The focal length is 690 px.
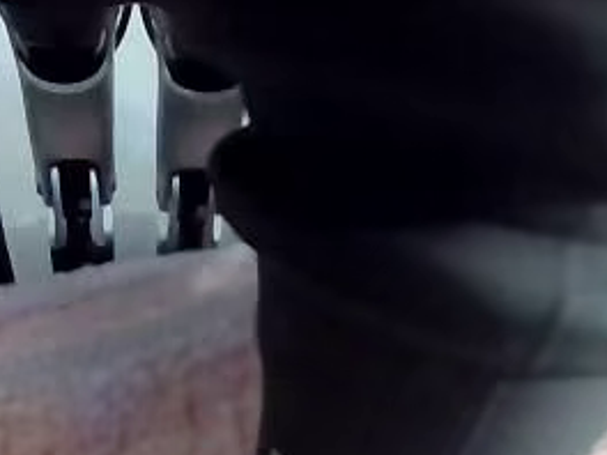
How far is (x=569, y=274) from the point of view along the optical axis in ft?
0.195

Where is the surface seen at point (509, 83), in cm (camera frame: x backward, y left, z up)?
(-5.6, -1.5, 1.0)

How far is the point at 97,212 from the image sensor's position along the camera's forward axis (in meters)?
0.135

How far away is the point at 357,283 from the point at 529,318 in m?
0.014

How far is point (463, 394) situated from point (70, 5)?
0.224 feet

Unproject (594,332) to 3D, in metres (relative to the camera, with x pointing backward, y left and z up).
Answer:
(-0.062, -0.025, -0.009)

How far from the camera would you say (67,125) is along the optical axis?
132 mm

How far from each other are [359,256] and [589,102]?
0.020 m

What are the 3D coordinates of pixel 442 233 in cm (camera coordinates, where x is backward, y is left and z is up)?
(-5.6, -1.1, -0.1)

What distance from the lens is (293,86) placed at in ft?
0.210

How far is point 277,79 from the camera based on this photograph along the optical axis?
0.212 ft

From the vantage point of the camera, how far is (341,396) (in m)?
0.065

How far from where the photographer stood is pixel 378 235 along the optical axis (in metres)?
0.058

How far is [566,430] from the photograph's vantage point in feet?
0.223

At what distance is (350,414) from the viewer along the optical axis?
6.5 centimetres
